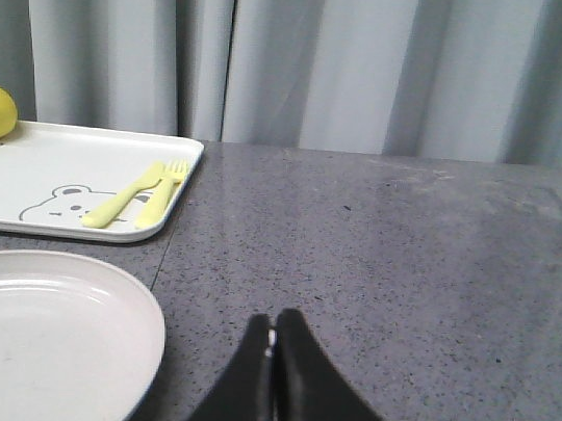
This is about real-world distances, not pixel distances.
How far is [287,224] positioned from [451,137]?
36.8 cm

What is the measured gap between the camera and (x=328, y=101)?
0.723 meters

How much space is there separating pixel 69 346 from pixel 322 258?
0.213 metres

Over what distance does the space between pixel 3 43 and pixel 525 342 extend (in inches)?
27.72

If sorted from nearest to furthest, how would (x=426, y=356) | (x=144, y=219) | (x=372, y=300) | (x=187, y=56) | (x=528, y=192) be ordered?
(x=426, y=356)
(x=372, y=300)
(x=144, y=219)
(x=528, y=192)
(x=187, y=56)

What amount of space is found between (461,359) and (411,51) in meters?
0.460

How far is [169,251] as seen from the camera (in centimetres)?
42.7

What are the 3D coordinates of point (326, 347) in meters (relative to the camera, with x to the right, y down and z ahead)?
(0.029, 0.090, 0.336)

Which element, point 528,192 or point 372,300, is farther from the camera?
point 528,192

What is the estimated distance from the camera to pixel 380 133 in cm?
72.0

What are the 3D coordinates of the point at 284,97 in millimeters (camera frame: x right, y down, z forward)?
(5, -159, 720)

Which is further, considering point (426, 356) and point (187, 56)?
point (187, 56)

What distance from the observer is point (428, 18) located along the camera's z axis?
667 millimetres

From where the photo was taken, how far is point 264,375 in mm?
85

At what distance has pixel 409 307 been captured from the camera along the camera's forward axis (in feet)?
1.268

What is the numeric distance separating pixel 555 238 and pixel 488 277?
0.131m

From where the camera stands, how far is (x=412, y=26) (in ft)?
2.163

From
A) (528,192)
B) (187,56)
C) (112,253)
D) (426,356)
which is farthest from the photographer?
(187,56)

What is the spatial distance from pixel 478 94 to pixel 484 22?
93 millimetres

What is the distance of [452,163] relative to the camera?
2.344ft

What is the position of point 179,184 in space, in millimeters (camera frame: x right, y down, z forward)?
(-107, -27, 536)

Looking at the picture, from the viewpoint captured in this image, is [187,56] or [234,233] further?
[187,56]

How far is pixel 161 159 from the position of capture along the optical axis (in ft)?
1.999
